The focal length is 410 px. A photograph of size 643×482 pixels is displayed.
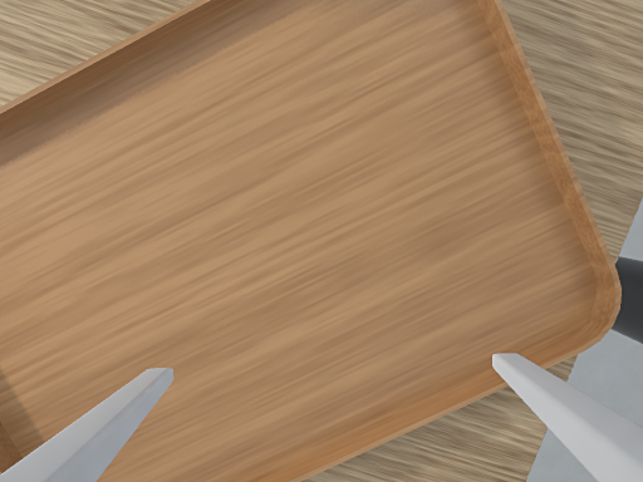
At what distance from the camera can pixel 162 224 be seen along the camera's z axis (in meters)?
0.18

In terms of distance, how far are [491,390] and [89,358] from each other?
0.18 meters

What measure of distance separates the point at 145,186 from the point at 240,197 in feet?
0.14

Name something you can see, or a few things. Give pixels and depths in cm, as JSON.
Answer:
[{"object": "tray", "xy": [288, 234], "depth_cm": 18.5}]

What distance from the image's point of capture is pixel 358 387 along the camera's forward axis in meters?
0.19

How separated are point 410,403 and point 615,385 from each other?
1247mm

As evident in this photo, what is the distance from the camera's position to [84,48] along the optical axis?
0.18m

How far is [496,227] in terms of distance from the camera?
0.18 m

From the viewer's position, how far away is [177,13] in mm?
163

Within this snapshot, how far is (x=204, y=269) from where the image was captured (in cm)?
18.7

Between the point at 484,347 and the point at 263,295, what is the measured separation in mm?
105

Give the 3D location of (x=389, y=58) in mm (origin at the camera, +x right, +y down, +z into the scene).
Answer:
(29, -78, 176)

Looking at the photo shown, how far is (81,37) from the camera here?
0.587ft

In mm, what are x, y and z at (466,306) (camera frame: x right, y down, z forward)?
(66, 30, 188)

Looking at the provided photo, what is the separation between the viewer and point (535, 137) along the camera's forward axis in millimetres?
179
